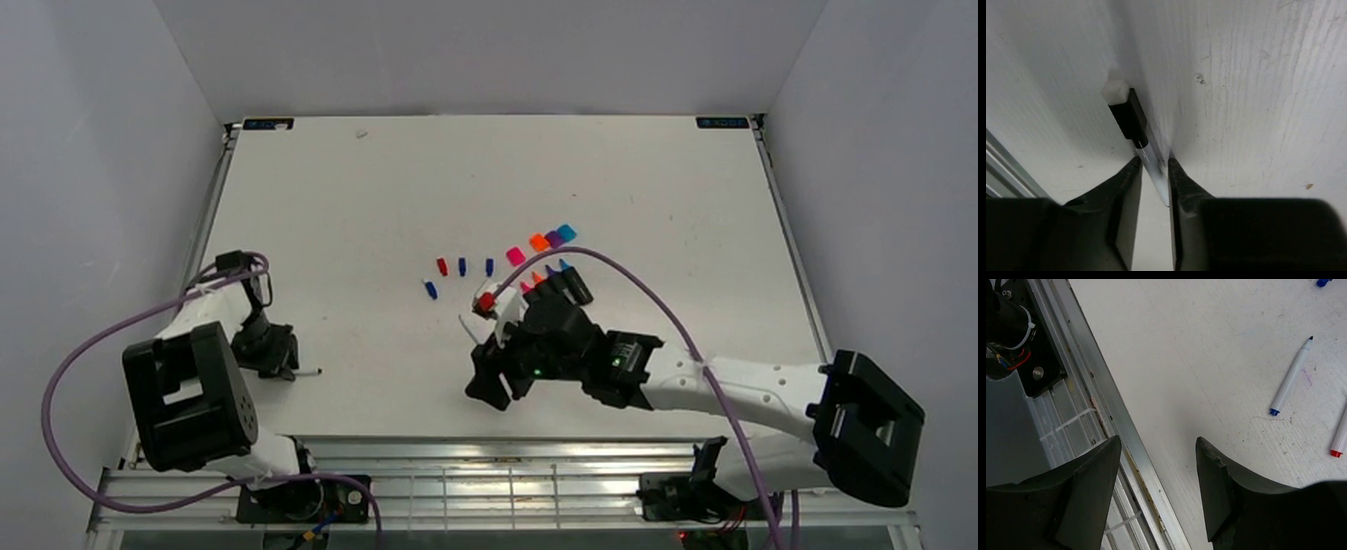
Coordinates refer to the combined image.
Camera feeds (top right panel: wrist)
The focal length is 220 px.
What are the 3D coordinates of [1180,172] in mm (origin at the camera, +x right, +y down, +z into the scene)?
(9, 18, 113)

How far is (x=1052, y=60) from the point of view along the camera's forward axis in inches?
4.09

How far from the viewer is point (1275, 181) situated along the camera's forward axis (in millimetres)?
156

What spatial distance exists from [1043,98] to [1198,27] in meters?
0.09

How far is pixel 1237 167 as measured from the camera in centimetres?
14.8

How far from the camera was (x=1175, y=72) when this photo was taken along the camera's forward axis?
104mm

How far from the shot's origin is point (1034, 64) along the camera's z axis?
0.349ft

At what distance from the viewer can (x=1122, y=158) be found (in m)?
0.15

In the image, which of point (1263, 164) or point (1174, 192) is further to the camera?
point (1263, 164)

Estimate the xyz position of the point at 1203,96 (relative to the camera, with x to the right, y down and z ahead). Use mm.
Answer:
(21, -21, 112)

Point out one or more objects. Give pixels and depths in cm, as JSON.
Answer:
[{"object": "thin white pen", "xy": [1150, 159], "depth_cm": 14.1}]

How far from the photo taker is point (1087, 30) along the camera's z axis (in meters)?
0.09

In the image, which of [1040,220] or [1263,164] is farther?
[1263,164]

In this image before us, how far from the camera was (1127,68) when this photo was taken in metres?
0.10

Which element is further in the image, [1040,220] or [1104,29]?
[1104,29]

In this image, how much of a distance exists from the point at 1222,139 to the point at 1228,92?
0.104 ft

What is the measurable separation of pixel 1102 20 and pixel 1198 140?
3.19 inches
